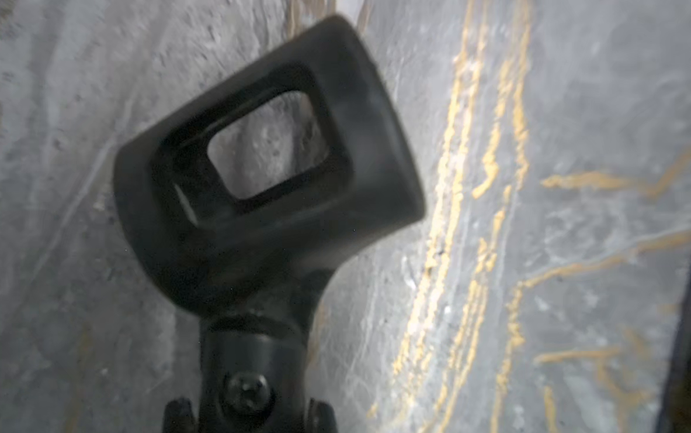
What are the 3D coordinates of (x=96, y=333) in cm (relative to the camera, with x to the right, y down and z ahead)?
(-6.9, 3.1, 9.8)

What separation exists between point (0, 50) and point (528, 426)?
169mm

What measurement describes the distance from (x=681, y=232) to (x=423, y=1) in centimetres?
8.3

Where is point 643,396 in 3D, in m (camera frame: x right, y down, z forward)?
(0.073, 0.043, 0.121)

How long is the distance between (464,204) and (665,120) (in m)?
0.05

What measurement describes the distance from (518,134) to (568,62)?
0.78 inches

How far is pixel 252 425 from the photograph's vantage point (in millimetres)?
72

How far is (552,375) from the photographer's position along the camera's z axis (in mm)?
117

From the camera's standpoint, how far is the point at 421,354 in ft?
0.37

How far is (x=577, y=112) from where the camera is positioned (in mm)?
112

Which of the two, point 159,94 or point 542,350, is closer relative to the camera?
point 159,94

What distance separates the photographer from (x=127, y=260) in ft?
0.32

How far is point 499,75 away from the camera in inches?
4.26

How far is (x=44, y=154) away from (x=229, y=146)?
5.2 centimetres

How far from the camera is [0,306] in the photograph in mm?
92

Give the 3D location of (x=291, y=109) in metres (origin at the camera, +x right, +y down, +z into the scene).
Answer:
(-0.015, -0.026, 0.100)

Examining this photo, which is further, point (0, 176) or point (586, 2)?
point (586, 2)

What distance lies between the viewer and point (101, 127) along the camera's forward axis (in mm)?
93

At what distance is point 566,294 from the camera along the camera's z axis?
11.6cm

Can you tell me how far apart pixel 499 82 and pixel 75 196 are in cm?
11.4
